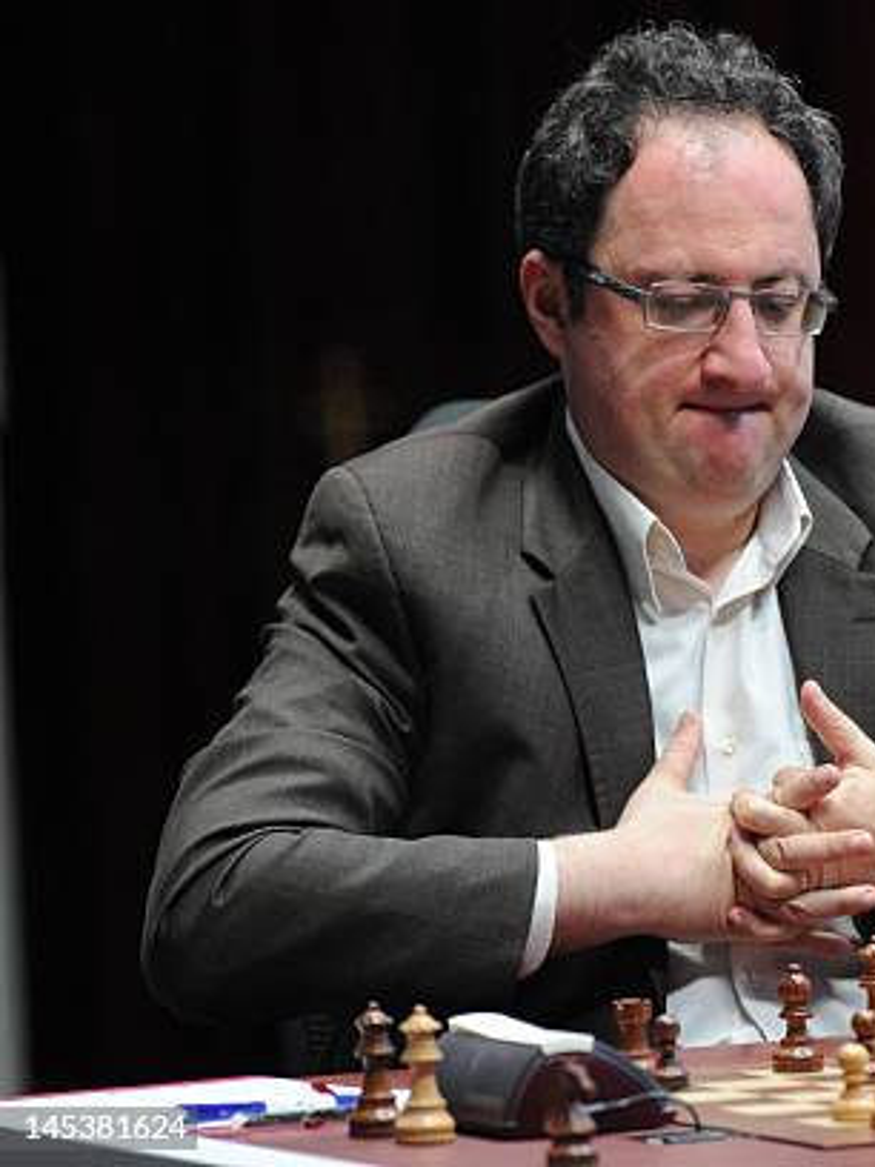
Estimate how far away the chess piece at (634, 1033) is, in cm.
547.7
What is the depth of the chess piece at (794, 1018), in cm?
548.4
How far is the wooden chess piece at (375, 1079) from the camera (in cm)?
477.7
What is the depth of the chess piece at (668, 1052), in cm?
528.1
